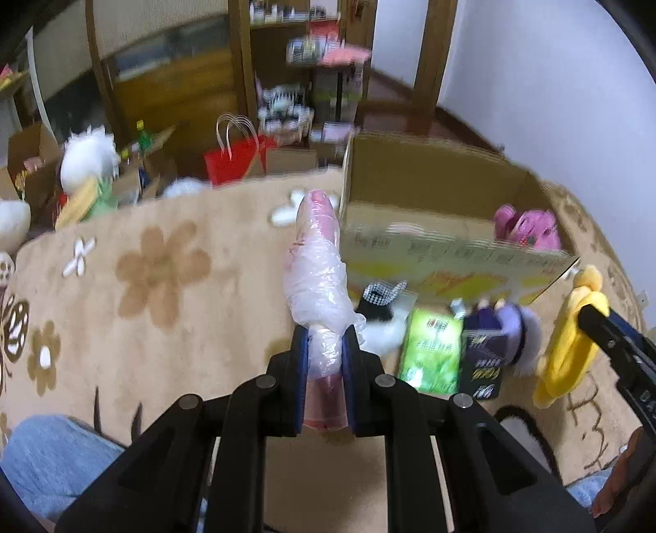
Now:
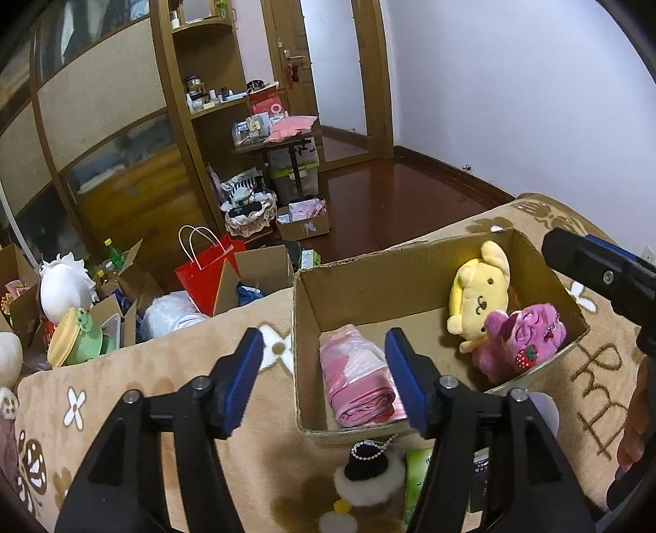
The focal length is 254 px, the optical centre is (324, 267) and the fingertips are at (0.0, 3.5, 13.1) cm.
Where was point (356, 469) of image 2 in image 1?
[365, 311]
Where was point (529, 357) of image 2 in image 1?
[529, 243]
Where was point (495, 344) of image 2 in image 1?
[501, 232]
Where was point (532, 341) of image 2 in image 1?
[533, 231]
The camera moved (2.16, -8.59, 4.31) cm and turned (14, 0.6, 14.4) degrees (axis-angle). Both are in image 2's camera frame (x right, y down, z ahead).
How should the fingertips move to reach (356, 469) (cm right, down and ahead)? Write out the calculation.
In image 1: (365, 311)
Lens distortion: too large to triangulate
Depth by eye ≈ 15.7 cm
Right of the camera ≈ 2.6 cm
Down from the camera ≈ 16.4 cm
From the fingertips = (right, down, depth) − fingertips = (2.6, 16.4, 15.7) − (0.0, 3.5, 13.1) = (2.6, 12.9, 2.6) cm
Between the fingers? no
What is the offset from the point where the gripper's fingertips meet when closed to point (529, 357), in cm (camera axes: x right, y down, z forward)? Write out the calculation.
In image 1: (529, 243)
Lens distortion: too large to triangulate
Depth by eye ≈ 12.5 cm
Right of the camera ≈ 14.3 cm
Down from the camera ≈ 6.3 cm
From the fingertips = (right, down, depth) − fingertips = (14.3, 6.3, 12.5) − (0.0, 3.5, 13.1) = (14.3, 2.8, -0.6) cm
Between the fingers? no
